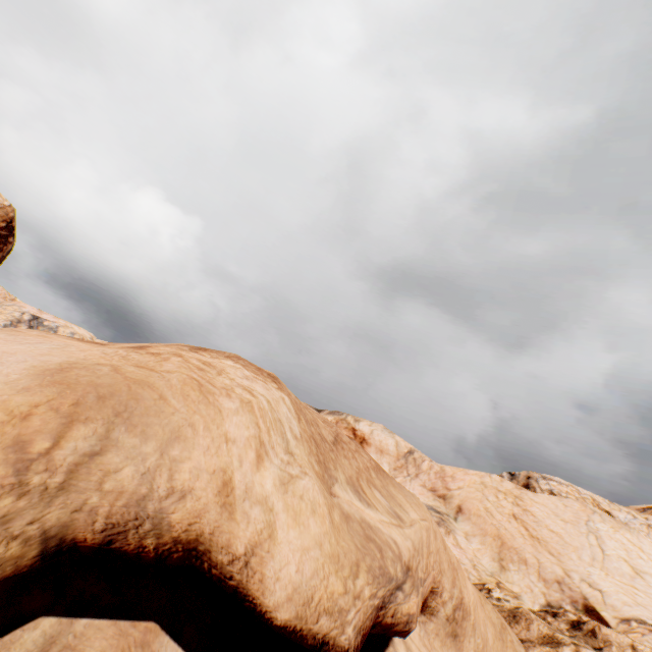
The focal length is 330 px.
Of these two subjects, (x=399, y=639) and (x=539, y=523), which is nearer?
(x=399, y=639)

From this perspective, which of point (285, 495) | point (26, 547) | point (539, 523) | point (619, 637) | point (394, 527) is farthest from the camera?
point (539, 523)

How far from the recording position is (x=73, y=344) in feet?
12.8

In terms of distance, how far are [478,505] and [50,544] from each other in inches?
1056

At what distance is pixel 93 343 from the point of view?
4.63 m

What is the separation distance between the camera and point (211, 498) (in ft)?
11.1

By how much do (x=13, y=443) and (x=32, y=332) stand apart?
7.39 ft

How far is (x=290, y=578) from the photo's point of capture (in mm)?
3564

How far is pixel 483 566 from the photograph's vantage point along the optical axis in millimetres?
19031

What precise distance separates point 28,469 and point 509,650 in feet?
38.5

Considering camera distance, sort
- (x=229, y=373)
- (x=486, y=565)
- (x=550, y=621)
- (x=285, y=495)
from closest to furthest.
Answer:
1. (x=285, y=495)
2. (x=229, y=373)
3. (x=550, y=621)
4. (x=486, y=565)

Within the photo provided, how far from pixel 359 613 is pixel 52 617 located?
10.2 feet

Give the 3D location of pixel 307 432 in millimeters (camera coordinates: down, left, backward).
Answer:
(1795, 318, -5496)

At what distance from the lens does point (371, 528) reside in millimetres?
5082

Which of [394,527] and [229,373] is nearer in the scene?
[229,373]

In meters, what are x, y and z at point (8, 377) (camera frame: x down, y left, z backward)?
(0.45, 2.77, -2.84)

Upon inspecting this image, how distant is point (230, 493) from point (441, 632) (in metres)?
6.53

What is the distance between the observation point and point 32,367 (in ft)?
10.1

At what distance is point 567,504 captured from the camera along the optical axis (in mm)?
23062

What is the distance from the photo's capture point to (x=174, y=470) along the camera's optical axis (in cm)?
324

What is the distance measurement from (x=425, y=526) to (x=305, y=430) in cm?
348

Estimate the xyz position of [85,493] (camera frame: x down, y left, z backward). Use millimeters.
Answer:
(1369, 1969, -2664)

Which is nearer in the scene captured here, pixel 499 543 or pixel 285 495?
pixel 285 495
